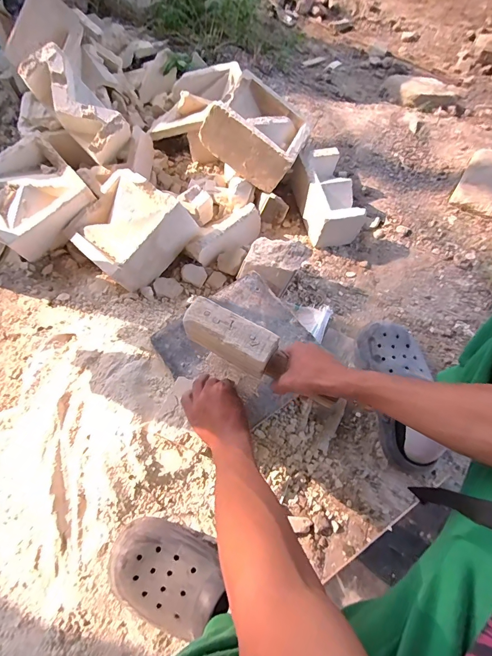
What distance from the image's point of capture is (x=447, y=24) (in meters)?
1.580

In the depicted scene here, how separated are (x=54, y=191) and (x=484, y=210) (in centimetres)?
94.6

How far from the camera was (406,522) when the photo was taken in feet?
1.566

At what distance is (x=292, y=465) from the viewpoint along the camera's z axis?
611mm

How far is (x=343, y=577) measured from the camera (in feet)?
1.504

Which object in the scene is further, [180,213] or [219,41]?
[219,41]

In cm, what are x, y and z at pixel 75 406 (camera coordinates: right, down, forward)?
(-29.0, 13.3, 59.9)

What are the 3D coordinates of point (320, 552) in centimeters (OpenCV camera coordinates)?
(12.0, 36.2, 56.8)

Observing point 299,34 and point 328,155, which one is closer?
point 328,155

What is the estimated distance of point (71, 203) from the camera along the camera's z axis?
28.06 inches

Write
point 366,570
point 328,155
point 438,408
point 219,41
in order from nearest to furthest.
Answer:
point 438,408
point 366,570
point 328,155
point 219,41

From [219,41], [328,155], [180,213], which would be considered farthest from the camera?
[219,41]

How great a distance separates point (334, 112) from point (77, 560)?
3.833ft

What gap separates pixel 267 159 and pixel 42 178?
0.484m

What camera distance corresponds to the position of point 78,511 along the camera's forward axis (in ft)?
1.730

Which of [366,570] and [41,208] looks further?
[41,208]

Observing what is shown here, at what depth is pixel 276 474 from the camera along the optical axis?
0.595 m

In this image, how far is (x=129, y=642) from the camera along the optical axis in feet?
1.636

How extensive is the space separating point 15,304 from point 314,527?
28.24 inches

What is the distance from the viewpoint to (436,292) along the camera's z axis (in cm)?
76.6

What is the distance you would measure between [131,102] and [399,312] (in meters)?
0.860

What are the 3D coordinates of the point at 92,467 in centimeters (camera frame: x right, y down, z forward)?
(-23.8, 21.6, 54.7)

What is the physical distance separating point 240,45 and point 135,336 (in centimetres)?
98.0
